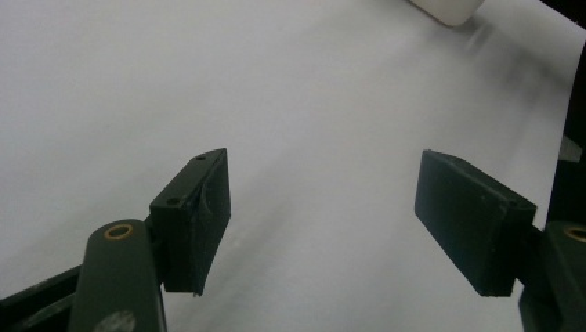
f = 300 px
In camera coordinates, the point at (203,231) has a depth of 80 mm.
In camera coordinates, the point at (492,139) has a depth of 250 mm.
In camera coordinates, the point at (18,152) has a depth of 145 mm.
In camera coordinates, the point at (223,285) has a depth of 139 mm.
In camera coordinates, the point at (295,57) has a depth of 234 mm.
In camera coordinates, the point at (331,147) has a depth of 198 mm.
